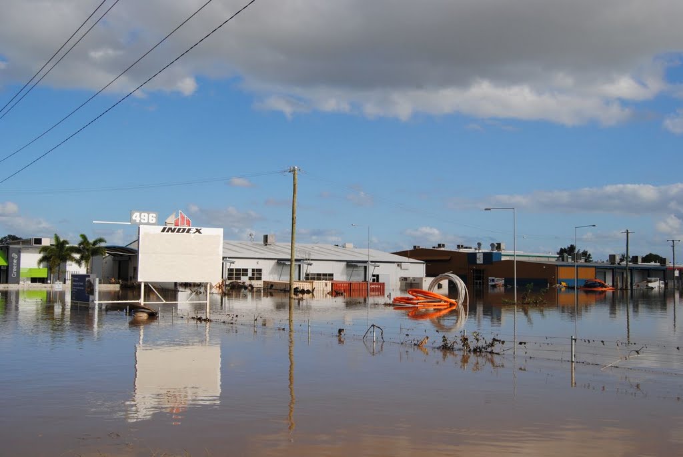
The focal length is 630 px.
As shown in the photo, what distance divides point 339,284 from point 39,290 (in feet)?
113

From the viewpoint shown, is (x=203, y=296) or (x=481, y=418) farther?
(x=203, y=296)

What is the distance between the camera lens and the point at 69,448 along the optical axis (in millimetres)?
10961

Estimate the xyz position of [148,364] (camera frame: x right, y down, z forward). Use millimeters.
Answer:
(-5993, 4234, 19609)

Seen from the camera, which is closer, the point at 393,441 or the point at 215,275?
the point at 393,441

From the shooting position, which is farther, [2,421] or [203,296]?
[203,296]

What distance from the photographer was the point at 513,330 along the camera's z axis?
107 feet

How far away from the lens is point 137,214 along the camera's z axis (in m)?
38.4

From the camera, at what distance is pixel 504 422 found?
43.4ft

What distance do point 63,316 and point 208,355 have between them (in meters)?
18.4

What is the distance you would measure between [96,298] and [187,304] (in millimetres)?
10997

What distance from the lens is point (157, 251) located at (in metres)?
37.4

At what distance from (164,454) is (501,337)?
2118 cm

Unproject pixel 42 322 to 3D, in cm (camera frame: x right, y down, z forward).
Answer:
(-1548, 485, 3269)

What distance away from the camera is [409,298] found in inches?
2254

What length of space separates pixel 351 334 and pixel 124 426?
1800 centimetres

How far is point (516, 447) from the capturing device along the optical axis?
11.5 metres

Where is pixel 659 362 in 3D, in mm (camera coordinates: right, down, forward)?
(11091, 4680, 22000)

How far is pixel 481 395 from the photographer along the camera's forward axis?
15867 mm

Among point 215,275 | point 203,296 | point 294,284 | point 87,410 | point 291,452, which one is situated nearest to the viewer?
point 291,452

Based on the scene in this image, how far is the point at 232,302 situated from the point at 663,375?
38.6 meters

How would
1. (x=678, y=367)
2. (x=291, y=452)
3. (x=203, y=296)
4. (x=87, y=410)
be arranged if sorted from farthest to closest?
(x=203, y=296)
(x=678, y=367)
(x=87, y=410)
(x=291, y=452)

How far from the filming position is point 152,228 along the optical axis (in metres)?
37.2
